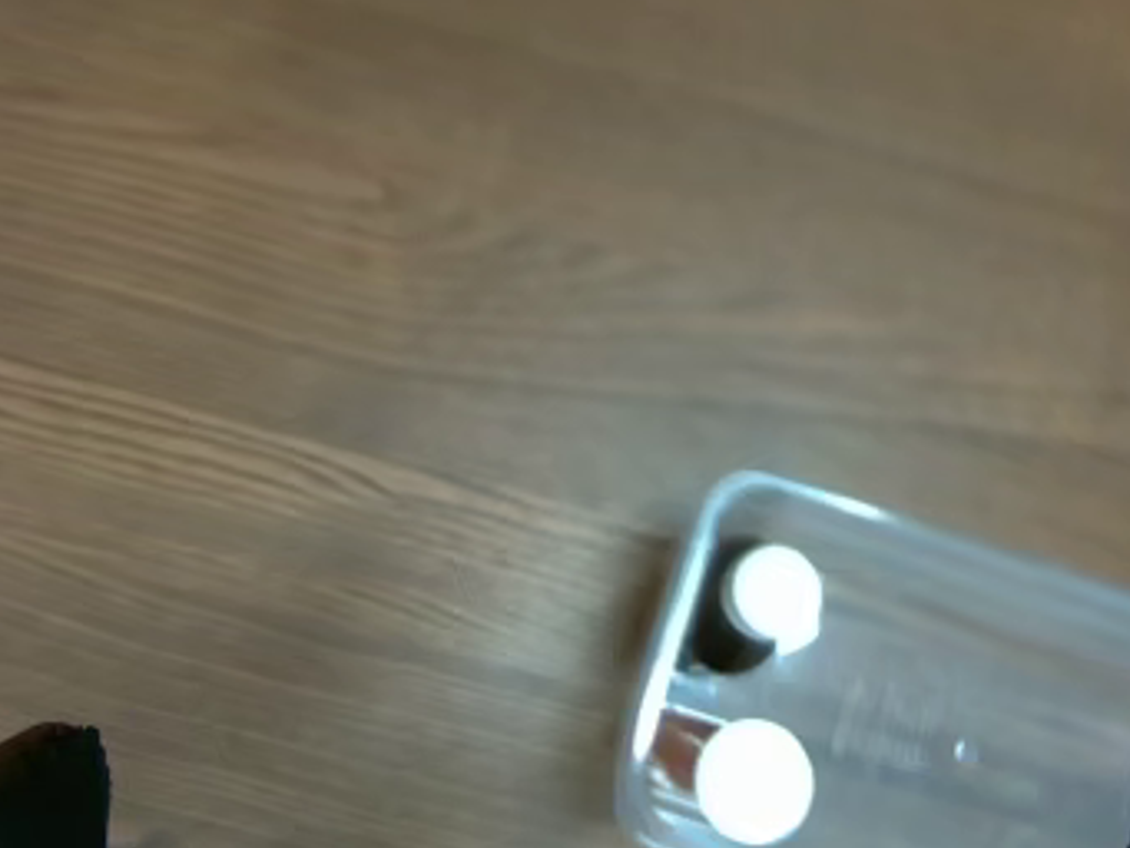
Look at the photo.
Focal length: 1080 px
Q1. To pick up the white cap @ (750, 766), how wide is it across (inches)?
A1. about 1.3 inches

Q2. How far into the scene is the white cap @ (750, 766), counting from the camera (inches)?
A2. about 12.1 inches

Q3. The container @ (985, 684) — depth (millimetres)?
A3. about 473 millimetres

